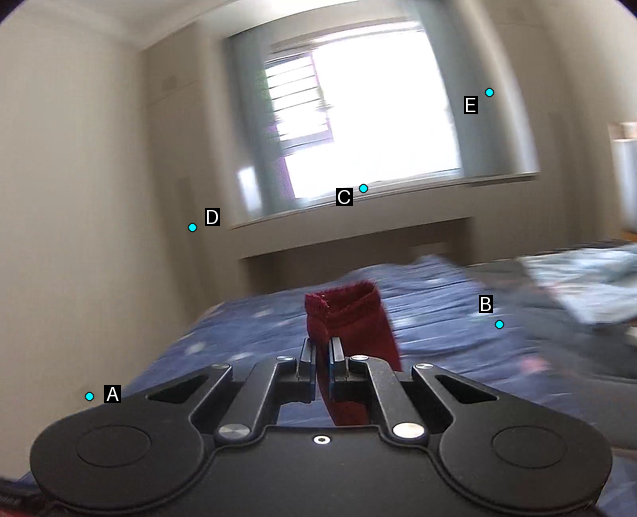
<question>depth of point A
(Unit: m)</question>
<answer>1.00 meters.</answer>
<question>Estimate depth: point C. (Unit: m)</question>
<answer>2.00 meters.</answer>
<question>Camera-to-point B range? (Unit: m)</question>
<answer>0.51 meters.</answer>
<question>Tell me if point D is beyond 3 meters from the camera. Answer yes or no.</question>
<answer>No.</answer>
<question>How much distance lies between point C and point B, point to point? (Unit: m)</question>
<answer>1.65 meters.</answer>
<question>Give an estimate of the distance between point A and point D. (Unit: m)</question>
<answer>1.17 meters.</answer>
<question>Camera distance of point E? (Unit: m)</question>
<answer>1.54 meters.</answer>
